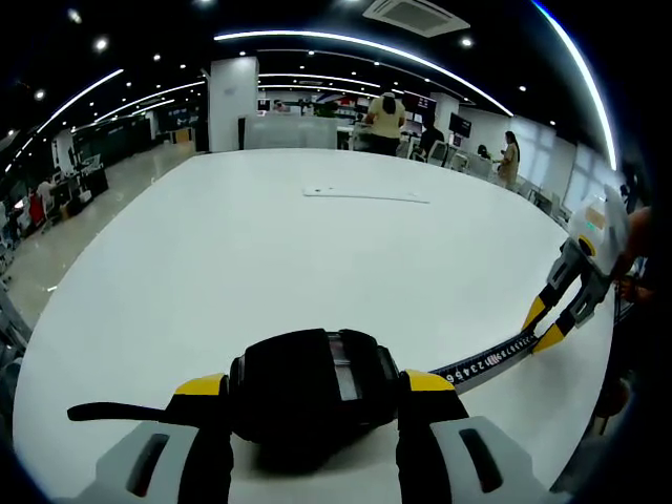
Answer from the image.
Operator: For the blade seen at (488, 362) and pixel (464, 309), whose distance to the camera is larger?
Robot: Pixel (464, 309)
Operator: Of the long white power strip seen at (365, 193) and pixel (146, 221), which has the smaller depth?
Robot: Pixel (146, 221)
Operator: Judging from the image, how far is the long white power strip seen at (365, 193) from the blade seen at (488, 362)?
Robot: 0.404m
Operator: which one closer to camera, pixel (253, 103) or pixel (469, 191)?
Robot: Pixel (469, 191)
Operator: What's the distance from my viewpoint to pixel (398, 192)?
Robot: 0.497m
